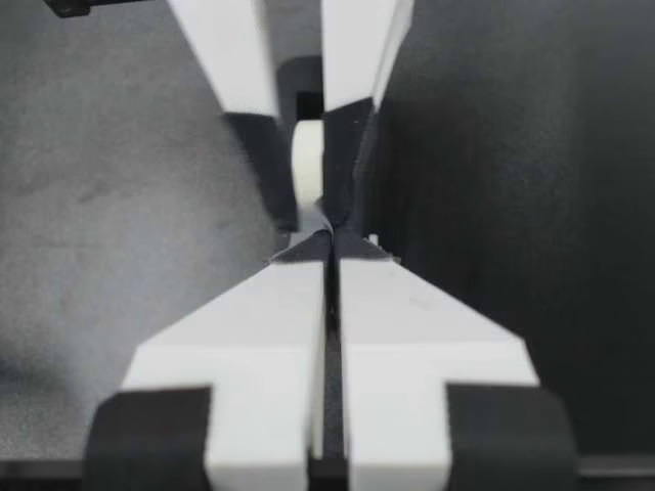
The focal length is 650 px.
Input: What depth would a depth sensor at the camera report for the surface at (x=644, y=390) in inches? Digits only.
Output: 13.9
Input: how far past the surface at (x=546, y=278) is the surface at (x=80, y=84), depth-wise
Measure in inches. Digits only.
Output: 3.9
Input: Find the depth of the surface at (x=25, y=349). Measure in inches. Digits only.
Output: 16.9
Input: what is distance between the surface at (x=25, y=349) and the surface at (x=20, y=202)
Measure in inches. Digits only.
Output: 4.2
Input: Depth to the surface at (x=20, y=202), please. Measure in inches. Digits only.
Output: 18.1
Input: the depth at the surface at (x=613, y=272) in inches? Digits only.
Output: 14.6
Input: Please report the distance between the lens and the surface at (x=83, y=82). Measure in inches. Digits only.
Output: 18.8
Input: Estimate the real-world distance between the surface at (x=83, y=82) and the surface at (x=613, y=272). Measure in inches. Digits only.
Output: 15.1
